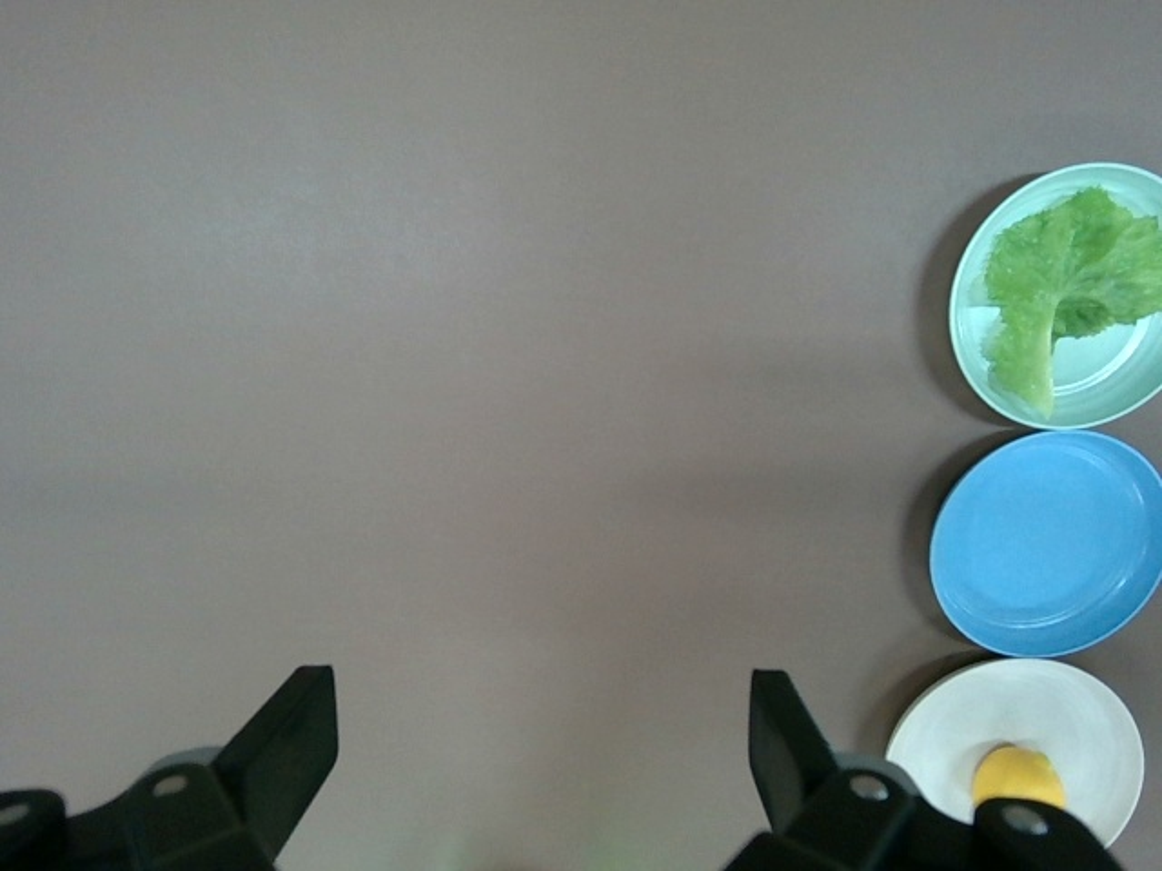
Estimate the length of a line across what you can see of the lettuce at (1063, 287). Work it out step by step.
Physical span ~ 10.8 cm
Opposite edges: (1008, 229), (1103, 329)
Span in pixels = sqrt((1103 - 1008)**2 + (329 - 229)**2) = 138 px
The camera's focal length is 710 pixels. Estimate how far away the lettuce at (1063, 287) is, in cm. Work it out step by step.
Distance from the camera = focal length * physical span / span in pixels = 710 * 10.8 / 138 = 55.6 cm
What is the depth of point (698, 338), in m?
0.558
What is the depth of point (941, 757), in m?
0.627
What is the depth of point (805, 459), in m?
0.579
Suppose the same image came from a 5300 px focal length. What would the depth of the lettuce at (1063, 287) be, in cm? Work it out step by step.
Distance from the camera = focal length * physical span / span in pixels = 5300 * 10.8 / 138 = 414.8 cm
